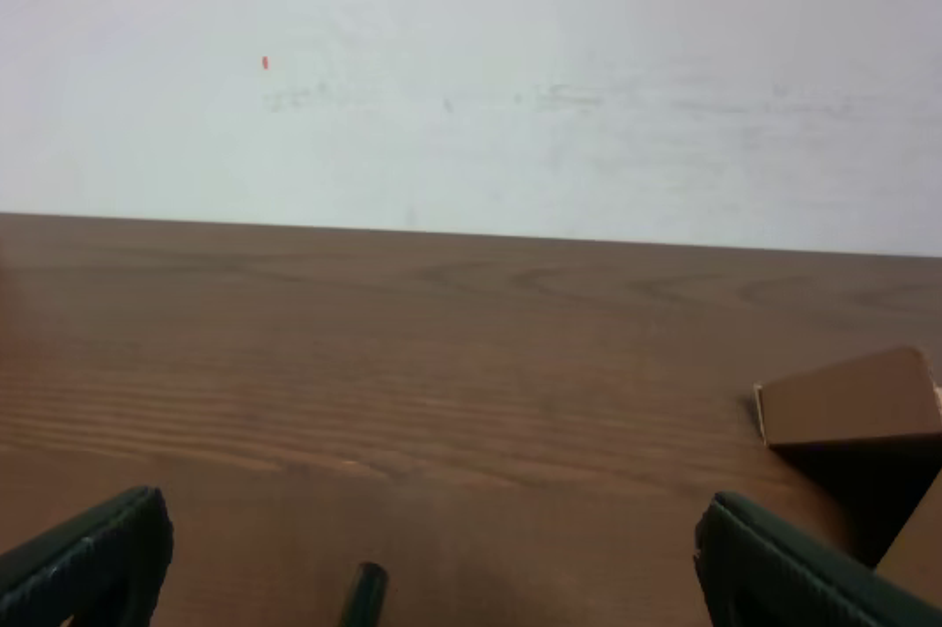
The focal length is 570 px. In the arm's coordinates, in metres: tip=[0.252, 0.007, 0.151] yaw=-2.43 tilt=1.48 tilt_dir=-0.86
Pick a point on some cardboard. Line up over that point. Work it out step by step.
Cardboard: pixel (861, 411)
Going straight down, the gripper lands: below the picture
Error right in the picture ≈ 0.216 m
Error up in the picture ≈ 0.153 m
Picture right, in the arm's axes = (cos(yaw), sin(yaw)) = (cos(-2.43), sin(-2.43)) = (-0.757, -0.653)
Picture up, in the arm's axes = (-sin(yaw), cos(yaw)) = (0.653, -0.757)
Move = error right * picture right + error up * picture up = 0.216 * (-0.757, -0.653) + 0.153 * (0.653, -0.757) = (-0.064, -0.257) m
Goal = tip + move = (0.252, 0.007) + (-0.064, -0.257) = (0.188, -0.250) m
Length of the move = sqrt((-0.064)^2 + (-0.257)^2) = 0.265 m
Lined up before the move (within 0.02 m)? 0.265 >= 0.02, so no
